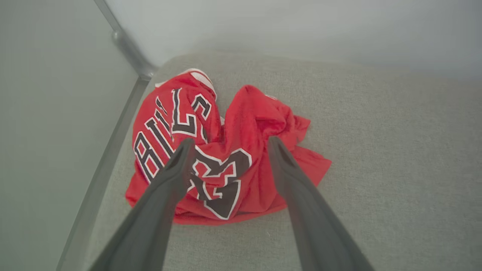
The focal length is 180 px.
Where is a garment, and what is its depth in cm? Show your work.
Position in the image: (231, 196)
Opposite edges: (208, 224), (249, 85)
Apparent size = sqrt((249 - 208)^2 + (224 - 85)^2) = 145 px
True size: about 16.4 cm
Distance = focal length * true size / apparent size = 180 * 16.4 / 145 = 20.4 cm
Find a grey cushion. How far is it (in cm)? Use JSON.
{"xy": [395, 130], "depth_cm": 26.3}
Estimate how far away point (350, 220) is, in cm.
21.0
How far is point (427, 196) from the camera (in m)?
0.22
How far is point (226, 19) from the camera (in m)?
0.45
